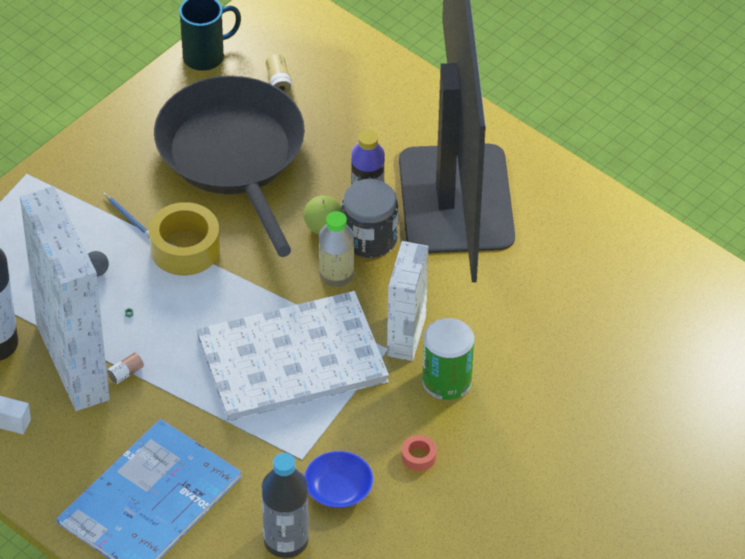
Prompt: Depth to the bottle at (x=285, y=508), please.
Response: Approx. 3.93 m.

Prompt: depth of the box at (x=407, y=300)
Response: Approx. 4.15 m.

Prompt: What's the z-distance of the battery at (x=125, y=368) from the camera?
Response: Approx. 4.21 m.

Prompt: So how far away from us is the spot at pixel (x=443, y=165) in this picture?
Response: Approx. 4.36 m.

Prompt: Less than 8.2 m between the lens and the spot at pixel (x=313, y=216)?
Response: Yes.

